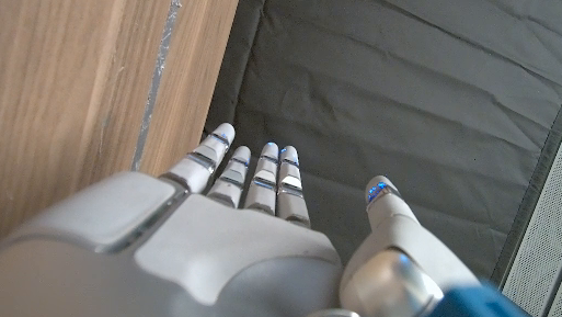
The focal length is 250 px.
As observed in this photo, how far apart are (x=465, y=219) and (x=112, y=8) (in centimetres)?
75.4

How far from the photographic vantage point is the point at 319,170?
55.7 cm

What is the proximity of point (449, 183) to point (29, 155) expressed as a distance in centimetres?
70.3

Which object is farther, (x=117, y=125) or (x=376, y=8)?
(x=376, y=8)

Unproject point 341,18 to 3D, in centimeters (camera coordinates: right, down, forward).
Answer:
(13.0, -27.8, 51.0)

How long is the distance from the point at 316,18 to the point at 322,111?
18.1 centimetres

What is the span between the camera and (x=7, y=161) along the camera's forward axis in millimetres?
139

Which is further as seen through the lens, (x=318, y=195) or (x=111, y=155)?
(x=318, y=195)

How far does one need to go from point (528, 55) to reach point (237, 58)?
2.233 feet

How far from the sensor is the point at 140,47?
0.222 m

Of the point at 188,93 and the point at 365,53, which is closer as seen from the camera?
the point at 188,93

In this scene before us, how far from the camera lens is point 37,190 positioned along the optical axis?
0.165 metres

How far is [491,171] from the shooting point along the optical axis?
57.6 cm

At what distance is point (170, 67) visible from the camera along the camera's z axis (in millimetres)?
290

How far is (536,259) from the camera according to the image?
3.693 feet

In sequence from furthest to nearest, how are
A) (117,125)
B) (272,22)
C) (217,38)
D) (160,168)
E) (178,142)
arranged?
1. (272,22)
2. (217,38)
3. (178,142)
4. (160,168)
5. (117,125)

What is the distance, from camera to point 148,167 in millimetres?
316

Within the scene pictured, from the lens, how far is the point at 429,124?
1.809 ft

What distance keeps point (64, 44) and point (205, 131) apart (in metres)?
0.386

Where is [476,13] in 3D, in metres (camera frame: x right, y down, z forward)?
(0.444, -0.304, 0.519)

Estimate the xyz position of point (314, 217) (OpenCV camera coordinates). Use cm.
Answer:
(8.1, 12.8, 57.5)

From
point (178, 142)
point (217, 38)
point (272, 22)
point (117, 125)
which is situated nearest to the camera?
point (117, 125)

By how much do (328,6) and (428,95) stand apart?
29.5 centimetres
